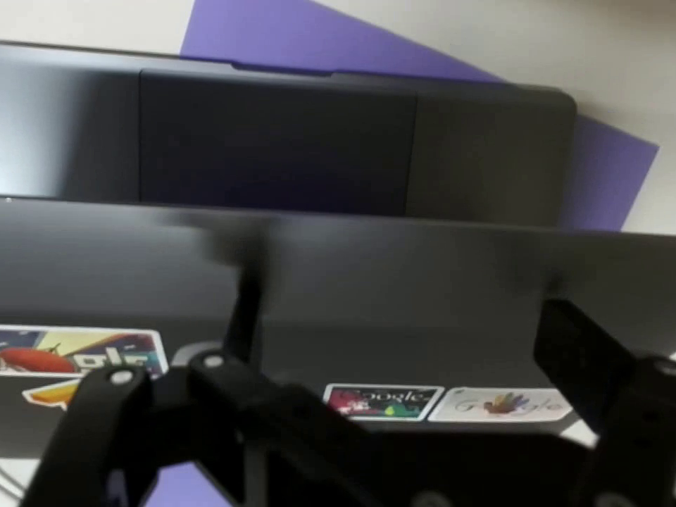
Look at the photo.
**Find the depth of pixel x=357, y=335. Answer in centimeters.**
17.2 centimeters

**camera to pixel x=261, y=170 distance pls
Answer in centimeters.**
25.9 centimeters

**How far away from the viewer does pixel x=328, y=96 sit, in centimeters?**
25.6 centimeters

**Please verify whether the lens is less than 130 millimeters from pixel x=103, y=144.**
no

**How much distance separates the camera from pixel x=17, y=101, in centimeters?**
23.9 centimeters

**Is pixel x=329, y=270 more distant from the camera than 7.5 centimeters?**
yes

